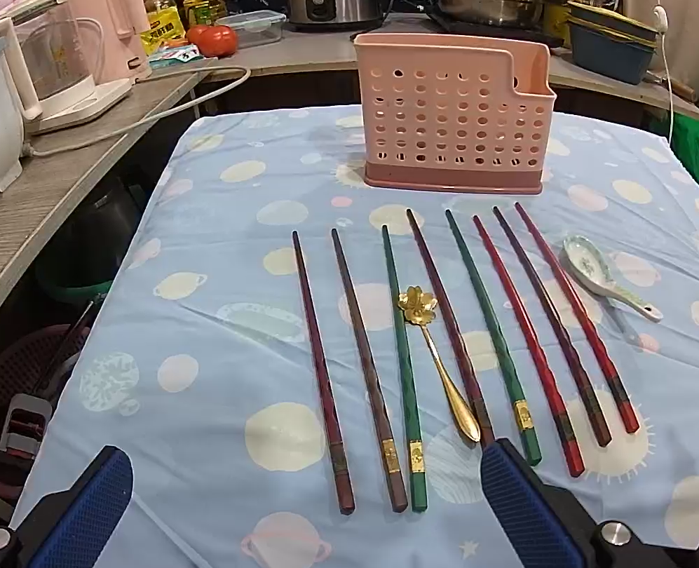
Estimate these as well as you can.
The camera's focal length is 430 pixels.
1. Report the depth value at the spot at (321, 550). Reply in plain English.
Estimated at 7.3 inches.
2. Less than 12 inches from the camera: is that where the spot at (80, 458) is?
yes
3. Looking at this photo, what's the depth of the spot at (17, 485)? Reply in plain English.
Its depth is about 15.1 inches.
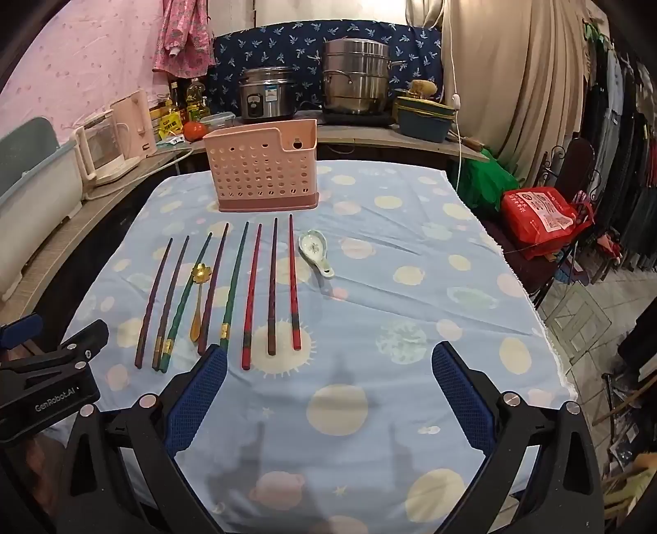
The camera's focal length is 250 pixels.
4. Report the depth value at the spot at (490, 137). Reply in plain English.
Estimated at 39.0 inches.
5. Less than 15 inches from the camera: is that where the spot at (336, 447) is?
yes
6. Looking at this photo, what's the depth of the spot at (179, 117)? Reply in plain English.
Its depth is about 30.5 inches.
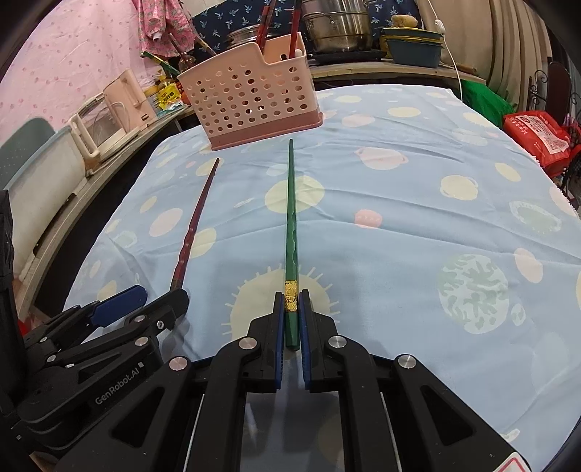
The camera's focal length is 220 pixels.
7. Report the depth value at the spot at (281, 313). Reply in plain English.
Estimated at 3.9 inches.
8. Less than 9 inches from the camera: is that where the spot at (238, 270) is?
yes
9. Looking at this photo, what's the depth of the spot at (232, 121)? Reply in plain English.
Its depth is about 11.5 inches.
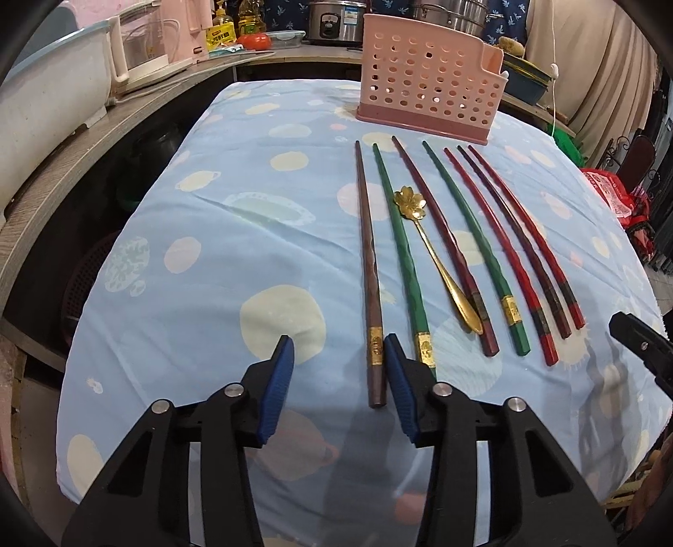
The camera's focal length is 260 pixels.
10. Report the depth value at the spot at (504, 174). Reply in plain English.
Estimated at 9.4 inches.
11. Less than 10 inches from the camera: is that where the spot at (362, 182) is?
yes
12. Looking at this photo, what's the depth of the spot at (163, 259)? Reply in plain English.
Its depth is about 6.0 inches.
